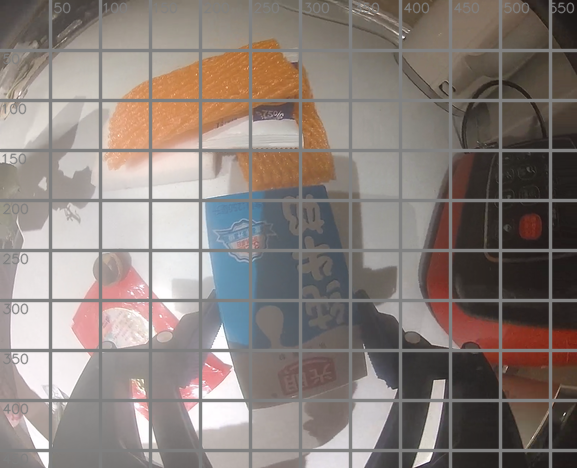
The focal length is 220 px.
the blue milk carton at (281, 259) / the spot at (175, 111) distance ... 10.4 cm.
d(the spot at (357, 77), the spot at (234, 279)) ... 23.6 cm.
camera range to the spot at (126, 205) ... 12.9 cm.
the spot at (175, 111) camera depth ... 10.2 cm.
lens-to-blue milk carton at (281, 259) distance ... 9.7 cm.
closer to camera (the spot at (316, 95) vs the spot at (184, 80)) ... The spot at (184, 80).
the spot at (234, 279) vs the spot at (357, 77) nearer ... The spot at (234, 279).
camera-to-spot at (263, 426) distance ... 12.2 cm.
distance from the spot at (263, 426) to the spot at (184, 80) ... 25.1 cm.
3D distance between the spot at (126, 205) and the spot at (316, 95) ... 18.2 cm.
